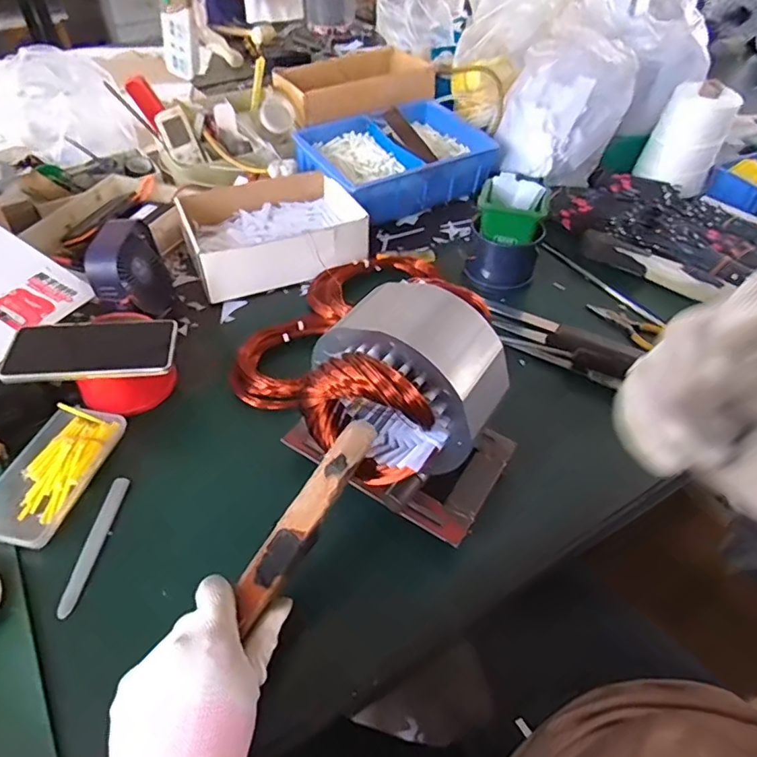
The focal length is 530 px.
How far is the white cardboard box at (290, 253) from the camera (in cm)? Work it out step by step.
Endpoints: (189, 253), (366, 212)
Actual span ≈ 26.8 cm
Apparent span = √((366 − 189)² + (253 − 212)²) = 182 px
Depth = focal length × actual span / apparent span = 530 × 26.8 / 182 = 78.0 cm
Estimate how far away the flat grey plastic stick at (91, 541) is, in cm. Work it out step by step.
Endpoints: (125, 478), (59, 620)
Actual span ≈ 14.1 cm
Apparent span = √((125 − 59)² + (620 − 478)²) = 157 px
Depth = focal length × actual span / apparent span = 530 × 14.1 / 157 = 47.6 cm
